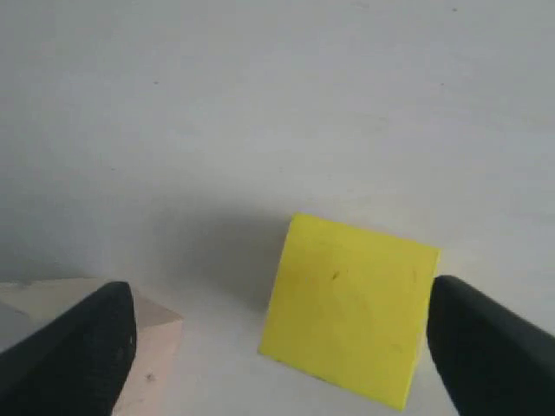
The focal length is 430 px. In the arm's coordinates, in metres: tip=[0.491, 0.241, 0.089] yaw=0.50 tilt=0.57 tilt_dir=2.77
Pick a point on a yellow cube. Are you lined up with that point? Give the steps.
Yellow cube: pixel (346, 308)
Going straight down, the gripper lands at: (326, 286)
Gap right in the image ≈ 0.007 m
Gap up in the image ≈ -0.007 m
Image right, in the arm's axes = (cos(yaw), sin(yaw)) = (cos(0.50), sin(0.50)) = (0.878, 0.479)
Image up, in the arm's axes = (-sin(yaw), cos(yaw)) = (-0.479, 0.878)
Move = gap right × image right + gap up × image up = 0.007 × (0.878, 0.479) + (-0.007) × (-0.479, 0.878) = (0.009, -0.003) m
Target = tip + move = (0.491, 0.241) + (0.009, -0.003) = (0.500, 0.238) m
Distance to move = √(0.009² + (-0.003)²) = 0.009 m
Lined up (within 0.02 m)? 0.009 < 0.02, so yes
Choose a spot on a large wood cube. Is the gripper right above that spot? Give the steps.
Large wood cube: pixel (153, 347)
Going straight down, the gripper lands at: (326, 286)
Gap right in the image ≈ -0.106 m
Gap up in the image ≈ -0.044 m
Image right, in the arm's axes = (cos(yaw), sin(yaw)) = (cos(0.50), sin(0.50)) = (0.878, 0.479)
Image up, in the arm's axes = (-sin(yaw), cos(yaw)) = (-0.479, 0.878)
Move = gap right × image right + gap up × image up = -0.106 × (0.878, 0.479) + (-0.044) × (-0.479, 0.878) = (-0.072, -0.089) m
Target = tip + move = (0.491, 0.241) + (-0.072, -0.089) = (0.419, 0.152) m
Distance to move = √((-0.072)² + (-0.089)²) = 0.114 m
Lined up (within 0.02 m)? 0.114 ≥ 0.02, so no
